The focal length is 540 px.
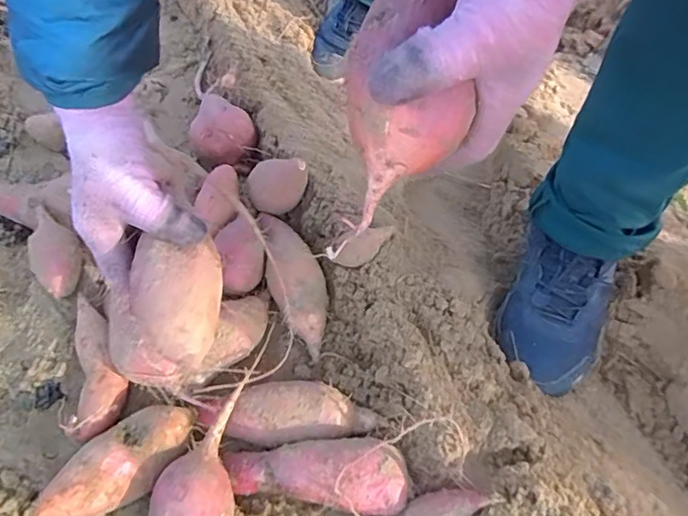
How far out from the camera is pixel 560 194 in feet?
1.64

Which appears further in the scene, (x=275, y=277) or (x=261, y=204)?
(x=261, y=204)

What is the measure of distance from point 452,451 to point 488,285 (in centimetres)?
21.9

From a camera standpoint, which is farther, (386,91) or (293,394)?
(293,394)

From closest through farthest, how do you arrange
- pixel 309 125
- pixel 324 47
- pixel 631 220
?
1. pixel 631 220
2. pixel 309 125
3. pixel 324 47

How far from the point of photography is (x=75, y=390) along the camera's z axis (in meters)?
0.44

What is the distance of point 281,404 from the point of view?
433 millimetres

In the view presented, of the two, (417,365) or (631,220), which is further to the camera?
(631,220)

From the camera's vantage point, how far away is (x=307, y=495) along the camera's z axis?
15.71 inches

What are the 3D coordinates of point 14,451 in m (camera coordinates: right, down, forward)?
(-0.254, 0.149, 0.396)

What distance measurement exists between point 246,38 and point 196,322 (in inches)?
20.22

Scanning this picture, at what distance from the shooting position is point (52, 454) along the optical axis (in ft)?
1.32

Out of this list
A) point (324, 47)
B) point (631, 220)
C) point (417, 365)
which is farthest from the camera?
point (324, 47)

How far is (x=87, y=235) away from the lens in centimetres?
35.8

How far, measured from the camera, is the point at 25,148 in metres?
0.63

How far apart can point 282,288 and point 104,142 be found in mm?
206

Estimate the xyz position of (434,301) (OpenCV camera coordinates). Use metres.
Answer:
(0.080, 0.039, 0.490)

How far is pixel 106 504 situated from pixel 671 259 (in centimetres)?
54.1

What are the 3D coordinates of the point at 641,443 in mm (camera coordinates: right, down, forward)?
(268, 168, 512)

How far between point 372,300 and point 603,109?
236 millimetres

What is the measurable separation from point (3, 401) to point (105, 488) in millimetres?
139

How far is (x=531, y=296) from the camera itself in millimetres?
525

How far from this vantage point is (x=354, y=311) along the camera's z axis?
0.49m
